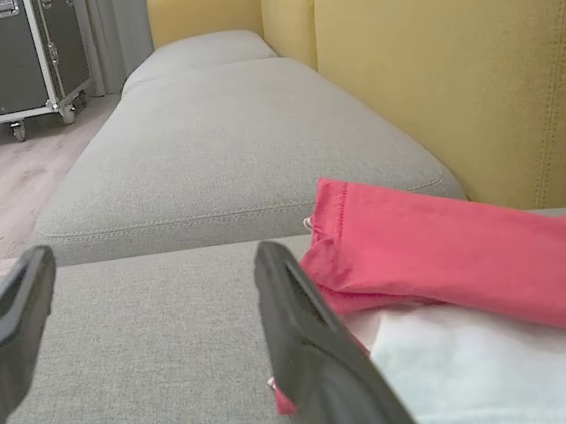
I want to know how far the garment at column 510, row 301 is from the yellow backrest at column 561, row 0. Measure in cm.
41.3

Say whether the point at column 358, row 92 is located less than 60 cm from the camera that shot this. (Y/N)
N

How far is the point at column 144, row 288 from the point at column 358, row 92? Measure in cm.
87.7

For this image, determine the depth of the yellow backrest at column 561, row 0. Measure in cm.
52.7

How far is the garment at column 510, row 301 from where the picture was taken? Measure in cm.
22.4

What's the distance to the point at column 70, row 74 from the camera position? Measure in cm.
273.7

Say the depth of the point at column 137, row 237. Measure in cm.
57.3

